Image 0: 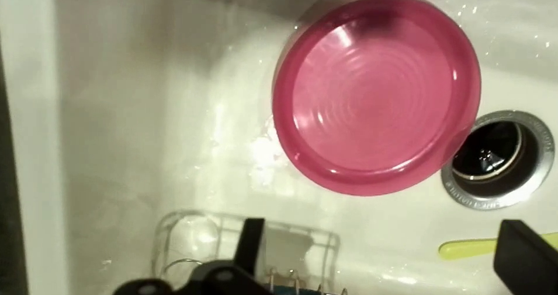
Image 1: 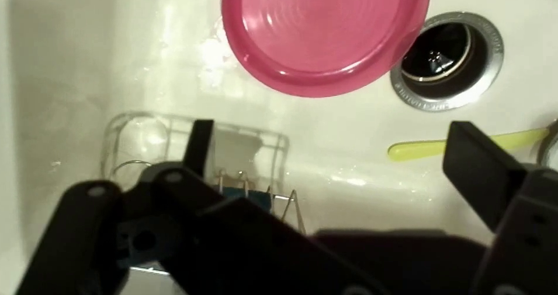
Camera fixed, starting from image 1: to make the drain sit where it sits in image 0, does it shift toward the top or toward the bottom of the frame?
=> toward the bottom
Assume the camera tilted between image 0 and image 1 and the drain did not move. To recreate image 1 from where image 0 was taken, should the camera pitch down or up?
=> down
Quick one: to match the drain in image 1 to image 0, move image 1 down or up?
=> down
